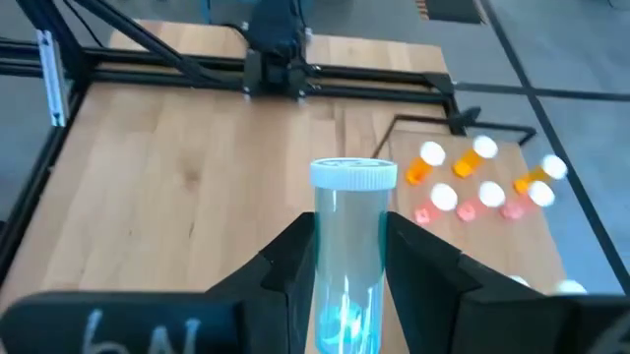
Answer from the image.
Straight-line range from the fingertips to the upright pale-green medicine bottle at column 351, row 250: 0.6 in.
